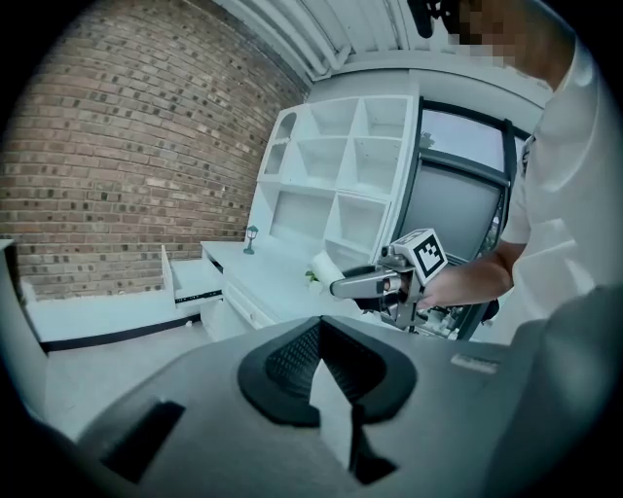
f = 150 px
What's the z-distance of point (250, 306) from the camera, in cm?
The camera is 56 centimetres from point (250, 306).
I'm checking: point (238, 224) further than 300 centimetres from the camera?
Nope
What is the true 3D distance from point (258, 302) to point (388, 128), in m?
approx 1.29 metres
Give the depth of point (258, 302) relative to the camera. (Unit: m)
The camera is 0.53 metres from point (258, 302).
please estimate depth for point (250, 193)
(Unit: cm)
Maybe 121 centimetres.
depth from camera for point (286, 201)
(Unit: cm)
I'd say 127 centimetres.
